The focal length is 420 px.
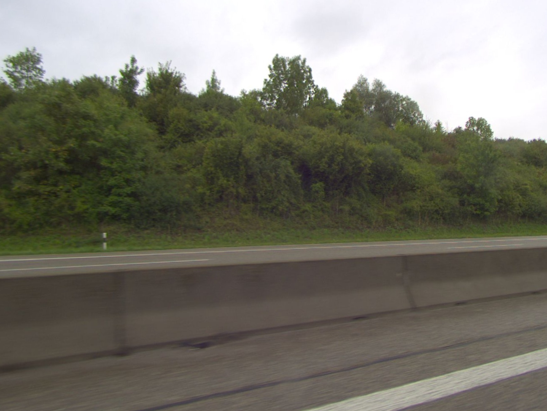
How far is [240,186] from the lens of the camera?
103ft

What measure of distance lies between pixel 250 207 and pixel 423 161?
75.2 ft

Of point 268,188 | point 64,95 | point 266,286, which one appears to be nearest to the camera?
point 266,286

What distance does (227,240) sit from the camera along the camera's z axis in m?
27.2

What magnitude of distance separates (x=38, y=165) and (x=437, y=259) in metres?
26.5

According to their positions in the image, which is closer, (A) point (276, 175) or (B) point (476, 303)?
(B) point (476, 303)

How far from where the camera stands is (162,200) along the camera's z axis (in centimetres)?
2759

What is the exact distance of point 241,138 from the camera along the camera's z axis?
30849mm

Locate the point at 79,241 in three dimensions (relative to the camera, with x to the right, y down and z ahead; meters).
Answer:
(-11.07, 1.99, 24.56)

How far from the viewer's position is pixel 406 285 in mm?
6154

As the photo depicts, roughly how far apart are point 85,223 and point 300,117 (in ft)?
105

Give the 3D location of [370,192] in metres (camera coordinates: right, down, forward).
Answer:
(8.87, -1.14, 37.46)

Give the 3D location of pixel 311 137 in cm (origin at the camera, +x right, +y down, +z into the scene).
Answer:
(330, -567, 3585)

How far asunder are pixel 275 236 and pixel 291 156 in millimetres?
8071

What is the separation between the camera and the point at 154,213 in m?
27.4

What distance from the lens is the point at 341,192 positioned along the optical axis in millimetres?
36183

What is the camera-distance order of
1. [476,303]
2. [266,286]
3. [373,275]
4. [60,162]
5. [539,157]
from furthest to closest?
[539,157] > [60,162] > [476,303] > [373,275] > [266,286]

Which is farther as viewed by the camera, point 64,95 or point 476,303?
point 64,95

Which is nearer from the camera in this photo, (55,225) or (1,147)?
(55,225)

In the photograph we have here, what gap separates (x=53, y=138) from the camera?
27224 mm

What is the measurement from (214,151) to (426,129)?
35374mm

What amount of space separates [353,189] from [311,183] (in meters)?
4.58

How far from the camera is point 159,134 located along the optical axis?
1456 inches
